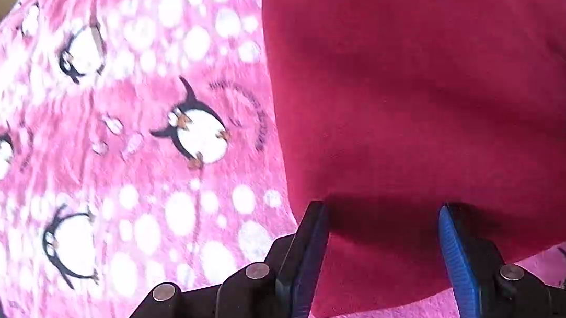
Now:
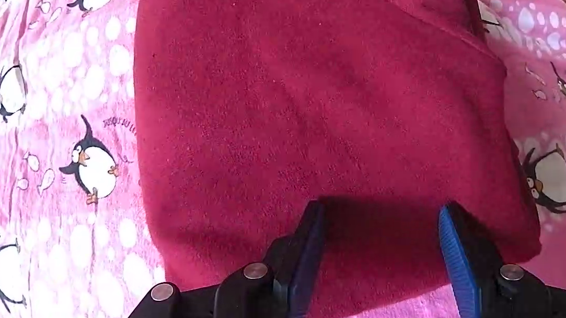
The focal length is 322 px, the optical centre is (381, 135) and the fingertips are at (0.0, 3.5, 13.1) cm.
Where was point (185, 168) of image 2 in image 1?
[332, 134]
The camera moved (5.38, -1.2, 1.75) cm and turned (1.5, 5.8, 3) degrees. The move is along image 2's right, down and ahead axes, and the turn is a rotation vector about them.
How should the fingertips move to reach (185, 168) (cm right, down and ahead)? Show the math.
Same point in image 1: (332, 134)
Lens distortion: too large to triangulate
Depth by eye ≈ 11.1 cm
Right of the camera ≈ -7.8 cm
Down from the camera ≈ 1.3 cm
From the fingertips = (right, down, depth) - fingertips = (-7.8, 1.3, 11.1) - (0.0, 3.5, 13.1) = (-7.8, -2.2, -2.0) cm
Between the fingers? no
